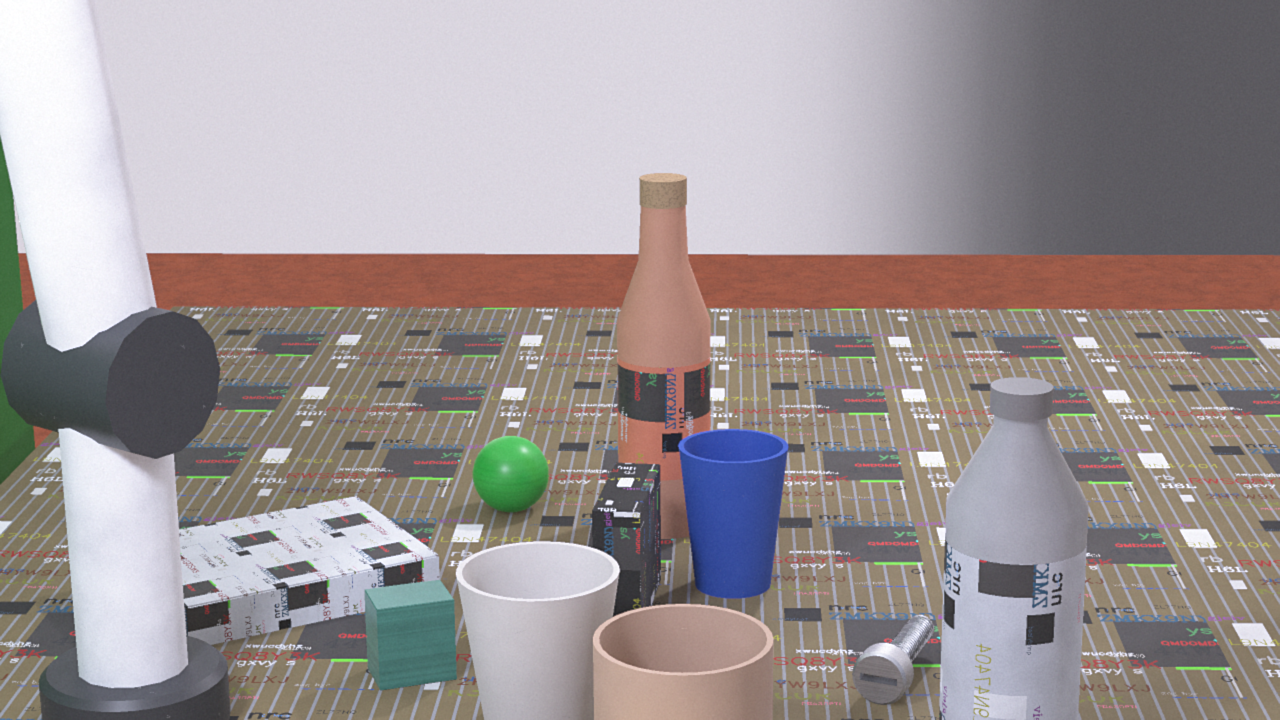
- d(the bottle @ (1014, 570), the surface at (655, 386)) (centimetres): 39.0
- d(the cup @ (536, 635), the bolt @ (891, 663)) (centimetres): 19.6
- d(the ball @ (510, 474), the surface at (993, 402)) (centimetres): 46.4
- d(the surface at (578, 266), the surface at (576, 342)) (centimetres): 373.5
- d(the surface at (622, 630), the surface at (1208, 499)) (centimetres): 56.3
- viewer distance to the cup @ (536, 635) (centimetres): 111.4
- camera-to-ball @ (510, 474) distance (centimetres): 145.1
